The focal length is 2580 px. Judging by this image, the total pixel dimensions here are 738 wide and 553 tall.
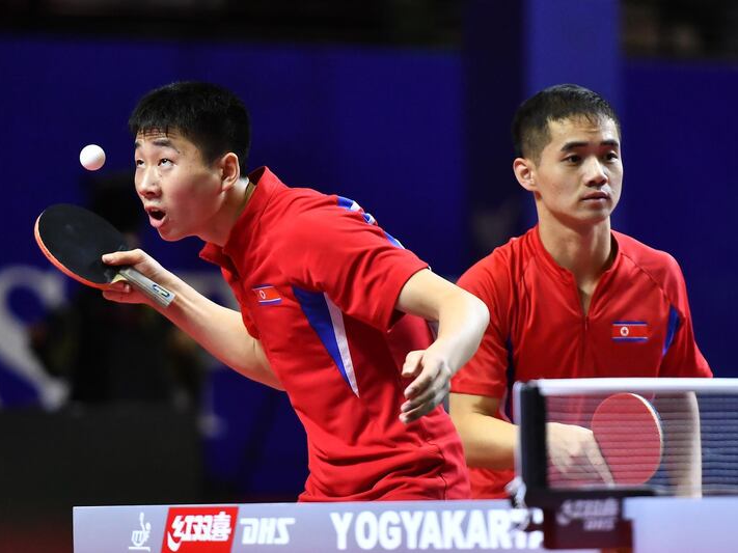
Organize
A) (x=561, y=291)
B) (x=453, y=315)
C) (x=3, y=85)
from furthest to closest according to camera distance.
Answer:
(x=3, y=85)
(x=561, y=291)
(x=453, y=315)

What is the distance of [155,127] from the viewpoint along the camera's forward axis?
6678 mm

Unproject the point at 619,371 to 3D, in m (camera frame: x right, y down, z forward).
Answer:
(0.73, 0.28, 7.55)

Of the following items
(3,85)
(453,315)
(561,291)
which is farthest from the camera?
(3,85)

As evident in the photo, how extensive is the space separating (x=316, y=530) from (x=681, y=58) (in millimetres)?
14718

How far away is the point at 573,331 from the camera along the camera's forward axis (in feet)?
24.9

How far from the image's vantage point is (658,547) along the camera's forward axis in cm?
479

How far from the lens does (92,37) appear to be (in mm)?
16979

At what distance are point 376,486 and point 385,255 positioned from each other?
2.00 feet

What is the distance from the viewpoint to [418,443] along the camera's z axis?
6.30 m

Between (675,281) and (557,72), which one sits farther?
(557,72)

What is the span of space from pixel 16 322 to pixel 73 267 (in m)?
9.52

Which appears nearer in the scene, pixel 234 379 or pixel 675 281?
pixel 675 281

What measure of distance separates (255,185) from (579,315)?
114 cm

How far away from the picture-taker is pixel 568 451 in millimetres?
5826

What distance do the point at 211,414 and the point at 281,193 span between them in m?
10.4

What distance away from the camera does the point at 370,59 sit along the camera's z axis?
17406 millimetres

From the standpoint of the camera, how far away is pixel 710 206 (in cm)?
1824

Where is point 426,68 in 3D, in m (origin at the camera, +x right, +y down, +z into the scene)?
(0.39, -1.41, 17.49)

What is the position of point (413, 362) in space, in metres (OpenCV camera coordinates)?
(0.09, 0.17, 5.19)

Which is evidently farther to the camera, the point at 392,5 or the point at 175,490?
the point at 392,5

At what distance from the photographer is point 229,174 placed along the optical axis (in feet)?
22.3

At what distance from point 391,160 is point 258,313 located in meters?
10.8
